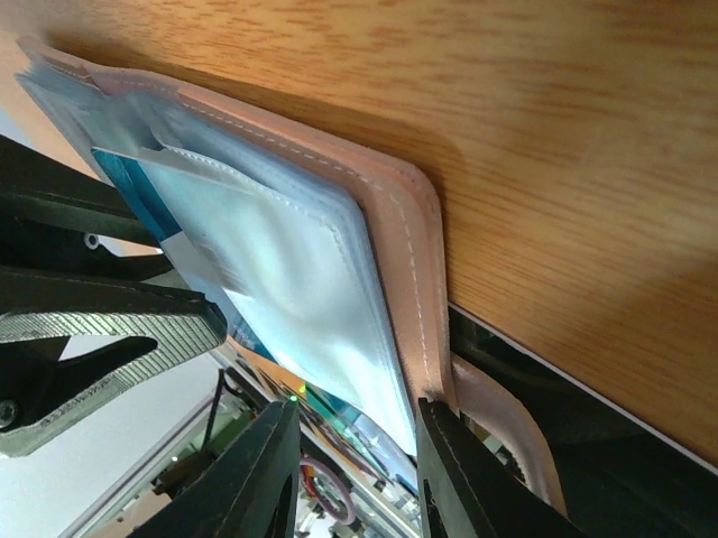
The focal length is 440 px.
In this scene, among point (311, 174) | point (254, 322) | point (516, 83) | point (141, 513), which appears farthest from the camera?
point (141, 513)

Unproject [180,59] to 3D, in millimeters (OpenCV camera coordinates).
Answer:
(-32, -37, 79)

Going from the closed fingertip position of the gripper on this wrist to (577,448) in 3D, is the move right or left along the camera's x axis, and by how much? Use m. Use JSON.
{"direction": "right", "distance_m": 0.036}

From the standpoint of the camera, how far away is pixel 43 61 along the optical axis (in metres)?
0.12

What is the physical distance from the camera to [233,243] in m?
0.10

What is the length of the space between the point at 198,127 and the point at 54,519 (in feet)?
2.99

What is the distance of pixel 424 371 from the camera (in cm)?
8.4

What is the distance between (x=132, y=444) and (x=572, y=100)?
90.5 cm

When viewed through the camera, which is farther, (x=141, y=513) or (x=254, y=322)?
(x=141, y=513)

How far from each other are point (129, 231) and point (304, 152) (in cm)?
7.7

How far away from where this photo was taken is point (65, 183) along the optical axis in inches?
4.48

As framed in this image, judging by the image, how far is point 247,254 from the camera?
97 mm

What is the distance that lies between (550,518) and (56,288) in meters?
0.10

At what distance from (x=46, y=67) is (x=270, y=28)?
0.10 m

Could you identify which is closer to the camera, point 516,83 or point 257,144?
point 516,83

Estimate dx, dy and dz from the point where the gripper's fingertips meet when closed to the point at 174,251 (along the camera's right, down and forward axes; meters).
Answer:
(-0.049, -0.038, 0.021)

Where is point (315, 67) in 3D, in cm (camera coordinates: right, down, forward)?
(-0.5, -2.5, 5.5)

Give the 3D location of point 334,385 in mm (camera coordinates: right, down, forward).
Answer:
(-6, 35, 130)

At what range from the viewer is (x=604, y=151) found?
0.119ft

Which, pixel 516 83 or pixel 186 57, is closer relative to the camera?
pixel 516 83

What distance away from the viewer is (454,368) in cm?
8.1

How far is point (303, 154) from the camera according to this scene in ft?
0.21

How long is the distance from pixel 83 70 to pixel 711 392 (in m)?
0.13

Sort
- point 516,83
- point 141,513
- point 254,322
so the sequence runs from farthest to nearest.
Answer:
point 141,513 → point 254,322 → point 516,83

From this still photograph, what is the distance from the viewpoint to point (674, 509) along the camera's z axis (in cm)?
6.3

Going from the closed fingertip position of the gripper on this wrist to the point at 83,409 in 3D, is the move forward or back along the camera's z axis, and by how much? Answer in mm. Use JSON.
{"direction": "forward", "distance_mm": 23}

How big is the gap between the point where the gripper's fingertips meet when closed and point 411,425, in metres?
0.02
